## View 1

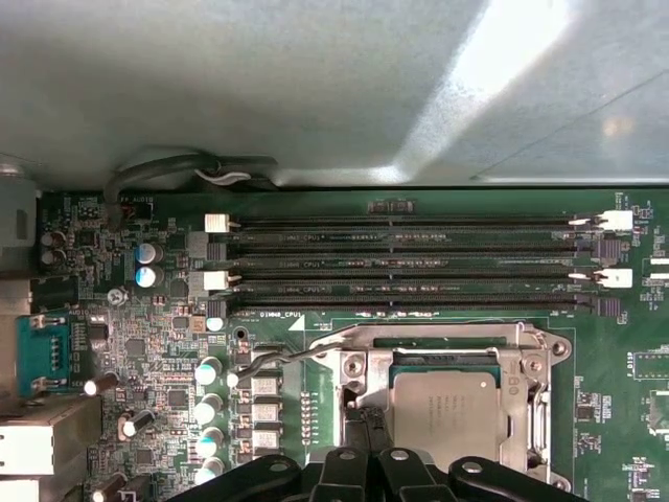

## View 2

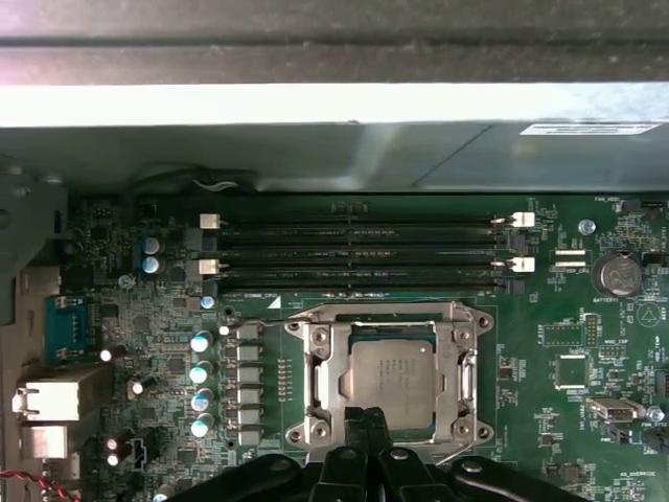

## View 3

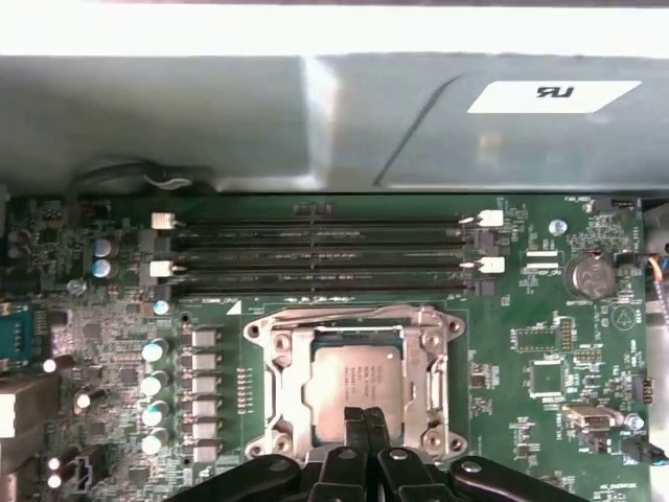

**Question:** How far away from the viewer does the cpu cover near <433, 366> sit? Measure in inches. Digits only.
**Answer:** 7.5

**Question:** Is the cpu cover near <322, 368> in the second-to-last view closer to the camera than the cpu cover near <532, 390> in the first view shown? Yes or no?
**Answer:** no

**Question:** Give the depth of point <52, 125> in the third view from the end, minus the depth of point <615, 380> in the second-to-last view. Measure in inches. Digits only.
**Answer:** -4.4

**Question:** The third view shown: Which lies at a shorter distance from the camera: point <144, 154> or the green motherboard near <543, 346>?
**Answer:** point <144, 154>

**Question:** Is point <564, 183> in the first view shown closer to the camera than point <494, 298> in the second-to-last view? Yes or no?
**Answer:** yes

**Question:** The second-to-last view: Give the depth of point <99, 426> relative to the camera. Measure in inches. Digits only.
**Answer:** 8.0

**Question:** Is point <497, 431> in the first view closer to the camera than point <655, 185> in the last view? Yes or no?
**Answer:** yes

